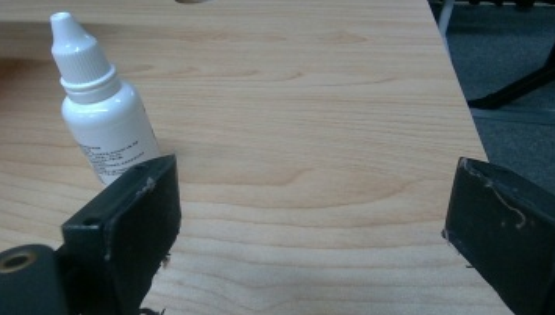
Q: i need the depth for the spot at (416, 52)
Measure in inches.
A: Somewhere near 10.3in.
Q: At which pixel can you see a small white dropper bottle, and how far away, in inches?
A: (97, 116), 5.4in
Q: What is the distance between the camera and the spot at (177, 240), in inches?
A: The spot at (177, 240) sits about 5.8in away.
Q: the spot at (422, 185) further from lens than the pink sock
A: I don't see any pink sock in this image.
